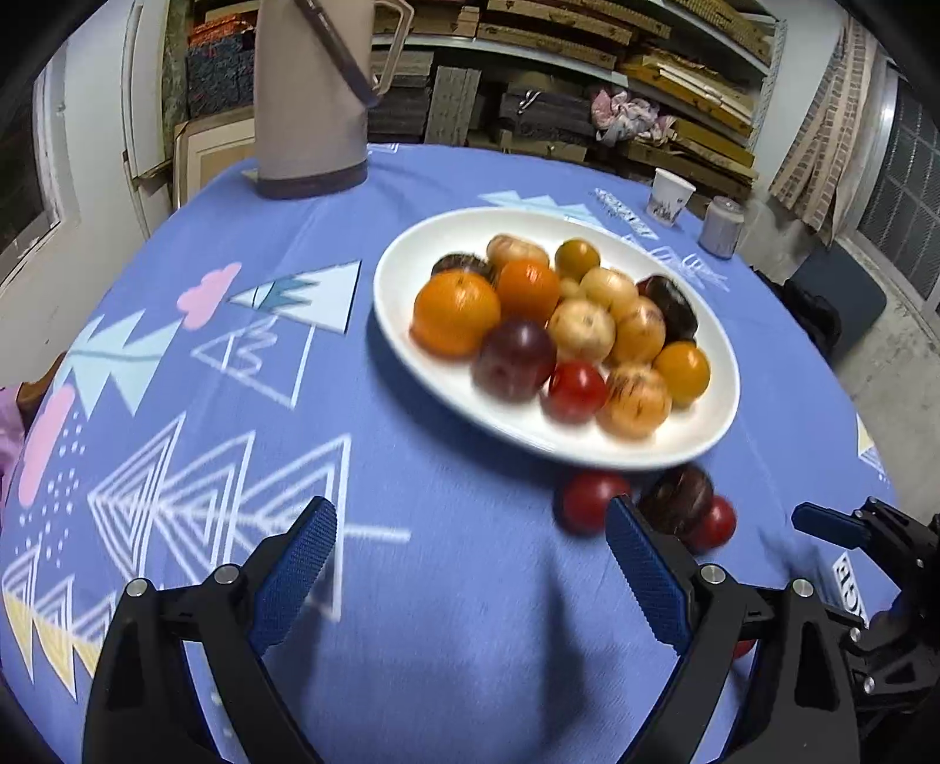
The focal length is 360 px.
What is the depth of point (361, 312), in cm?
23.4
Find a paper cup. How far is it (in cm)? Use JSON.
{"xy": [670, 192], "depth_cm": 43.8}
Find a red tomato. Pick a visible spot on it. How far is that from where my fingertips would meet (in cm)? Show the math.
Where the fingertips would meet: pixel (470, 494), depth ≈ 13.1 cm
Red tomato: pixel (576, 396), depth ≈ 17.5 cm
Forward = object depth − fingertip depth = 17.5 − 13.1 = 4.4 cm
Right of the fingertips ≈ 5.2 cm
Down from the fingertips ≈ -3.7 cm
Distance = √(forward² + right² + down²) = √(4.4² + 5.2² + (-3.7)²) = 7.8 cm
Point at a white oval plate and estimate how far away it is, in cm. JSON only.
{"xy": [690, 431], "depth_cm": 18.8}
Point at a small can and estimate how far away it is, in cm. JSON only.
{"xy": [722, 224], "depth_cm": 40.7}
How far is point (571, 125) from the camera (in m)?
1.071
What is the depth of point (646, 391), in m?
0.169
